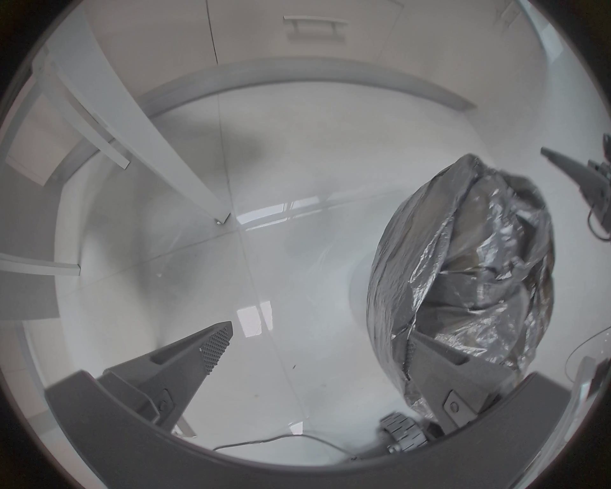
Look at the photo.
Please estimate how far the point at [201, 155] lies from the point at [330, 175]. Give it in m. 0.302 m
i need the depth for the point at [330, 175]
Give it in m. 0.341 m
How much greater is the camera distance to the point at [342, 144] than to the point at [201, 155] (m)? 0.050 m
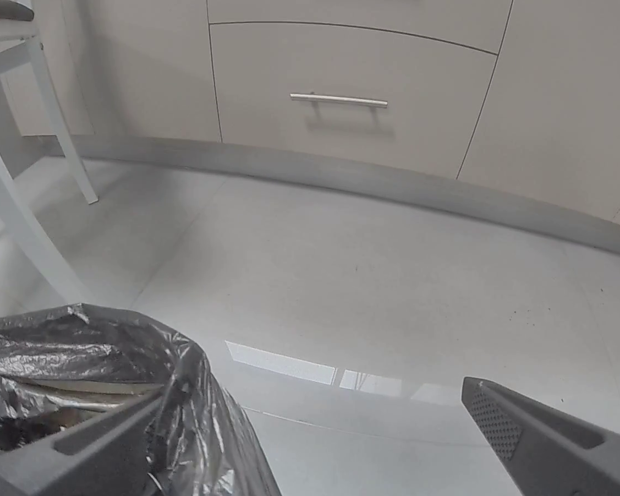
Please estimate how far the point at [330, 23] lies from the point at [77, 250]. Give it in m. 0.603 m
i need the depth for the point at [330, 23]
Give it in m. 0.347 m
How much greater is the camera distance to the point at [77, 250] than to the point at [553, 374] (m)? 0.150 m
